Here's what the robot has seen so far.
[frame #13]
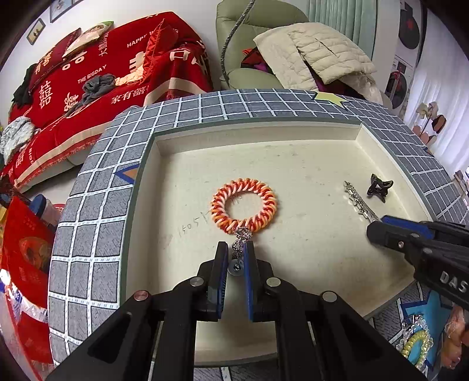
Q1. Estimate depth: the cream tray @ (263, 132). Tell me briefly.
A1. 8.0 inches from the camera.

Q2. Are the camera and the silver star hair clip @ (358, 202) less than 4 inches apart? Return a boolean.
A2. False

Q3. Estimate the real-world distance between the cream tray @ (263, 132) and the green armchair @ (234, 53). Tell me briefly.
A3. 37.0 inches

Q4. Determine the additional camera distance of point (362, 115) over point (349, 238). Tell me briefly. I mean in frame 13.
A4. That's about 6.4 inches.

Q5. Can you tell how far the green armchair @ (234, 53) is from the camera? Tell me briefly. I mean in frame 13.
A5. The green armchair @ (234, 53) sits about 30.3 inches away.

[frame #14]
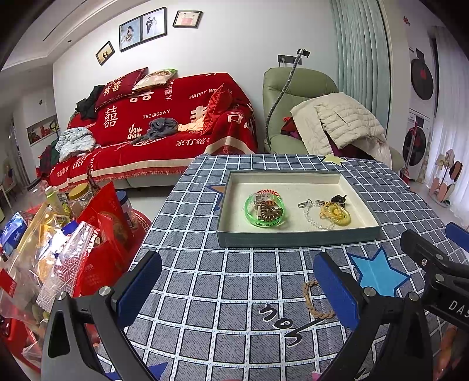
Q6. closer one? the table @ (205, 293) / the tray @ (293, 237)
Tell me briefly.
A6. It's the table.

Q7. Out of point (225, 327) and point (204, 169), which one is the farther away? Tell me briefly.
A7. Probably point (204, 169).

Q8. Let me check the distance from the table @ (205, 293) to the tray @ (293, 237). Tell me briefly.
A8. 5.9 inches or so.

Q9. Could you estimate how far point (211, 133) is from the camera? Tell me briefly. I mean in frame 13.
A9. It's roughly 7.7 inches from the lens.

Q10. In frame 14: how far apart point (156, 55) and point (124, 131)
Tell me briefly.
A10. Roughly 38.0 inches.

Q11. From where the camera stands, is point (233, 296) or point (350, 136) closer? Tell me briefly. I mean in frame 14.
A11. Looks like point (233, 296).

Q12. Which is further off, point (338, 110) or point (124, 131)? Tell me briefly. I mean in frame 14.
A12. It would be point (124, 131).

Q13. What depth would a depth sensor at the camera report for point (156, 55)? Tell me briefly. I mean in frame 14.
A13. Close to 55.6 inches.

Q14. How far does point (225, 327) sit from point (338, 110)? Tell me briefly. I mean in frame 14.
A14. Close to 38.0 inches.

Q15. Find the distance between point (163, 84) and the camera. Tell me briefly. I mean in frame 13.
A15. Somewhere near 24.9 inches.

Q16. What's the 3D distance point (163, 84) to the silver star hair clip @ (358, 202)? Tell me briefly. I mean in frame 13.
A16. Best guess: 33.0 inches.

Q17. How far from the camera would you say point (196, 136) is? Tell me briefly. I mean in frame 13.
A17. 7.7 inches.

